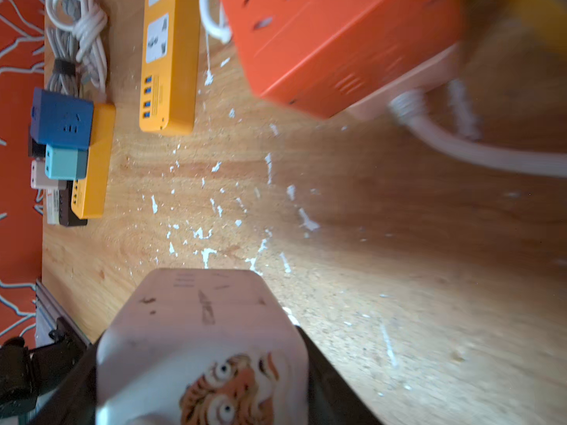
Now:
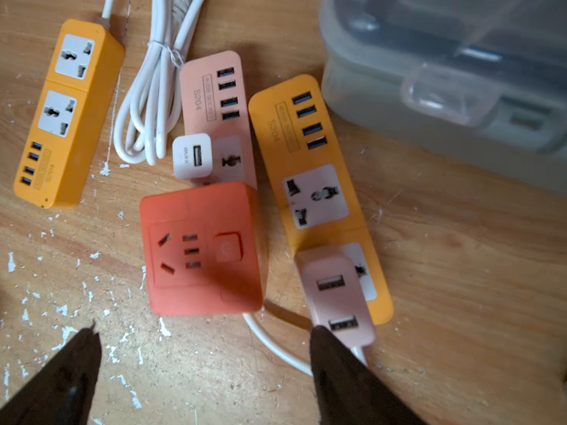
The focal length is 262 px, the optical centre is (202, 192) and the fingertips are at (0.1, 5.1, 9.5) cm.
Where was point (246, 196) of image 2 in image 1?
out of view
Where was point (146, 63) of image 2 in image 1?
out of view
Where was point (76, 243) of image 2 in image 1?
[198, 163]
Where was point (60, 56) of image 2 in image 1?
out of view
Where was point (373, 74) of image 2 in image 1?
out of view
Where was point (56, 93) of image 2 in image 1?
[153, 22]
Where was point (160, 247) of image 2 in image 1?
[246, 7]
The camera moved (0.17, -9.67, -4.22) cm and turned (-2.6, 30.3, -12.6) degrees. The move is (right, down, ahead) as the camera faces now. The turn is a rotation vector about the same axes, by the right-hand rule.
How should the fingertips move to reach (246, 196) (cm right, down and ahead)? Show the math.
In image 1: out of view, so can't triangulate
Depth ≈ 12.6 cm
Right of the camera = (x - centre x) * depth / focal length = (246 - 202) * 12.6 / 262 = 2.1 cm
Down from the camera = (y - centre y) * depth / focal length = (196 - 192) * 12.6 / 262 = 0.2 cm
Offset = (right, down, depth) - fingertips = (2.1, 0.2, 12.6) - (0.1, 5.1, 9.5) = (2.0, -4.9, 3.1) cm
Between the fingers? no
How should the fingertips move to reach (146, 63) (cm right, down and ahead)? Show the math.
In image 1: out of view, so can't triangulate
Depth ≈ 20.5 cm
Right of the camera ≈ -4.4 cm
Down from the camera ≈ -9.4 cm
Offset = (right, down, depth) - fingertips = (-4.4, -9.4, 20.5) - (0.1, 5.1, 9.5) = (-4.5, -14.5, 11.0) cm
Between the fingers? no
